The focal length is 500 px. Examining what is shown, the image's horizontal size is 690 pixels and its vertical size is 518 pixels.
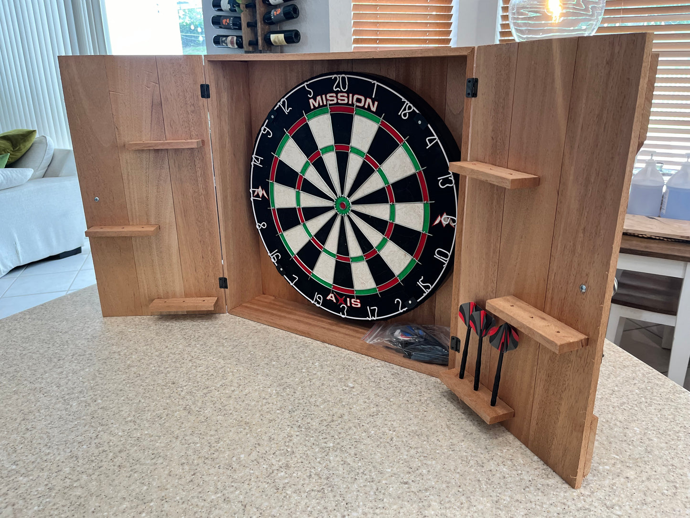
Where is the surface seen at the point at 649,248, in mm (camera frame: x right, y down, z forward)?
(1264, -45, 2080)

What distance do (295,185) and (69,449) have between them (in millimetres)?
1068

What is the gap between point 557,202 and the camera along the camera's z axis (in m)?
1.06

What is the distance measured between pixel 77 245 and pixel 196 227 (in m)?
3.14

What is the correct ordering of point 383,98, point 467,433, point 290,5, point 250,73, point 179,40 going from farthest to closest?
point 179,40, point 290,5, point 250,73, point 383,98, point 467,433

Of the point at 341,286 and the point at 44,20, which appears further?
the point at 44,20

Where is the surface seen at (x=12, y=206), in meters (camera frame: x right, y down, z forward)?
(-2.58, -0.41, 3.89)

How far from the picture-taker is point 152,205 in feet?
6.22

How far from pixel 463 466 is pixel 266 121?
1316 mm

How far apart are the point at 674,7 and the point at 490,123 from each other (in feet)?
6.80

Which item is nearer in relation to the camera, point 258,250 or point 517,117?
point 517,117

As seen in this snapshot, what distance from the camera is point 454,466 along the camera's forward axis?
3.81 feet

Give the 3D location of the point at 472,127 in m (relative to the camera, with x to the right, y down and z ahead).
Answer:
(0.33, -0.34, 1.30)

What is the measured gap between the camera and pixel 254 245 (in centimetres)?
206

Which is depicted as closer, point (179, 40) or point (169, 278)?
point (169, 278)

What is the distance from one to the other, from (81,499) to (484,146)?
124 cm

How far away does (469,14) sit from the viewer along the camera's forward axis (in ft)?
9.61

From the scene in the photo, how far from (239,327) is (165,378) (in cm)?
39

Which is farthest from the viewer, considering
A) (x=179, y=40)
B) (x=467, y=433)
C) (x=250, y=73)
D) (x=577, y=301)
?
(x=179, y=40)

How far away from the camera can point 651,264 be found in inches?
81.9

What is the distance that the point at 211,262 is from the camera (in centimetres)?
196

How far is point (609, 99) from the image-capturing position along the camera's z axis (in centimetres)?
92

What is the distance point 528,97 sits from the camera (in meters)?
1.10
